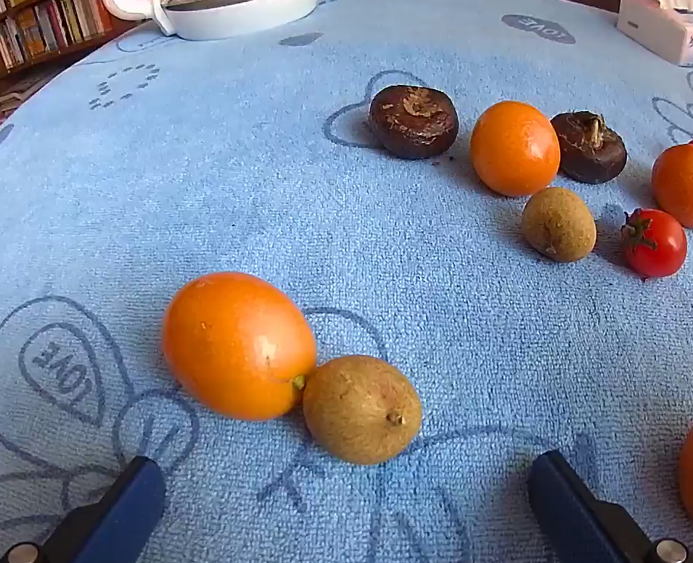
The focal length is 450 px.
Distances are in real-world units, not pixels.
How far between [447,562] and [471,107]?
21.2 cm

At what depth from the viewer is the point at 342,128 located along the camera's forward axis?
8.23 inches

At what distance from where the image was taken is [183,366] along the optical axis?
10.1 cm

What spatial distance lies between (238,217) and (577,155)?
145mm

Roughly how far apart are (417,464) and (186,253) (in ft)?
0.36

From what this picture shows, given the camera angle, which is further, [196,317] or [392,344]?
[392,344]

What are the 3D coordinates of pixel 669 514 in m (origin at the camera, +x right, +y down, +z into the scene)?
(0.092, 0.062, 0.088)

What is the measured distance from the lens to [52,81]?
0.30 metres

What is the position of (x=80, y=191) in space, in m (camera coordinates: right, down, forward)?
(-0.129, -0.047, 0.188)

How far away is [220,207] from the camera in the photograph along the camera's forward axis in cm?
17.4

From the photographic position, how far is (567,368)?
12.1 cm

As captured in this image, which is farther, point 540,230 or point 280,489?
point 540,230

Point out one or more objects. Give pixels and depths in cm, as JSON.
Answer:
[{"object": "small brown fruit", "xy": [362, 408], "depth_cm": 9.5}, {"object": "smooth orange fruit", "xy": [239, 345], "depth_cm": 9.8}]

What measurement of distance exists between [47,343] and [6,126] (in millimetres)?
230

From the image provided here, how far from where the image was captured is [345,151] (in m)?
0.20

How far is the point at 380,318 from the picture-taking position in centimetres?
13.7

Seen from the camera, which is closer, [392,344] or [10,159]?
[392,344]

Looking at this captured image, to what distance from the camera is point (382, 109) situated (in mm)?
185
